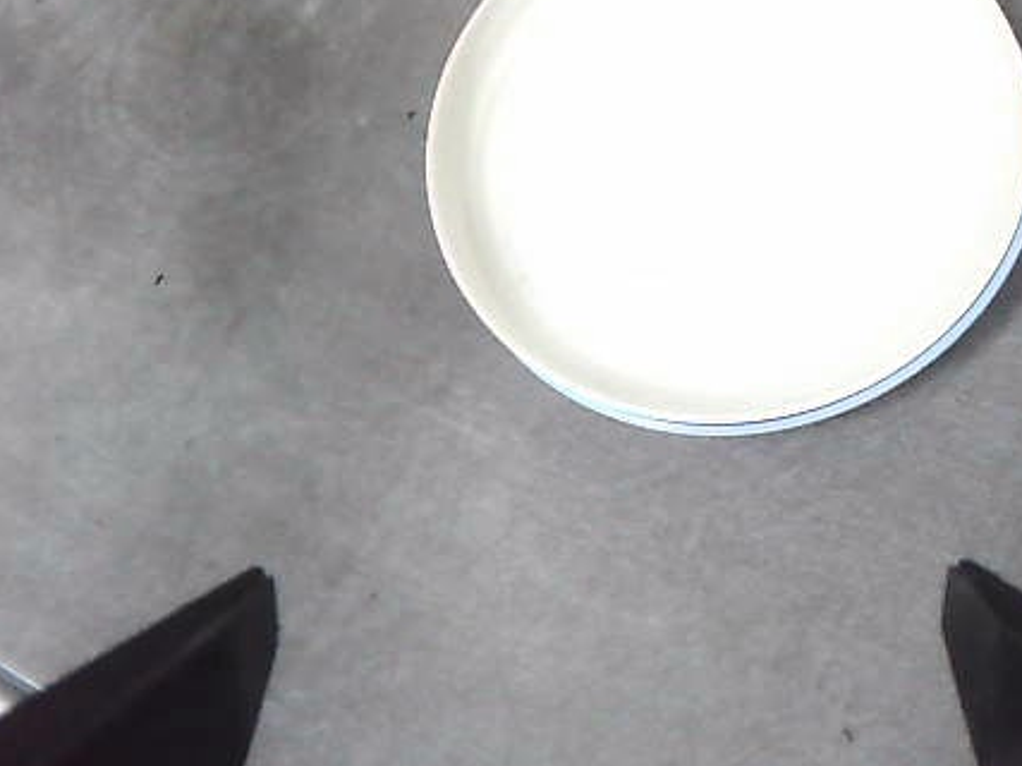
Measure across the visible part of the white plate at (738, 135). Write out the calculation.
Real size ≈ 20.2 cm
Opposite edges: (463, 288), (1005, 17)
Size in the image = √((1005 - 463)² + (288 - 17)²) = 606 px
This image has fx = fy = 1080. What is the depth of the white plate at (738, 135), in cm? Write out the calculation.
Depth = focal length · real size / size in the image = 1080 · 20.2 / 606 = 36.0 cm
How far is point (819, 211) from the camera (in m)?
0.374
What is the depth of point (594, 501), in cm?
36.2
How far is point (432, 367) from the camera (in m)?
0.395
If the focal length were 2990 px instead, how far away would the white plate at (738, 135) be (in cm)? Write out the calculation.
Depth = focal length · real size / size in the image = 2990 · 20.2 / 606 = 99.7 cm
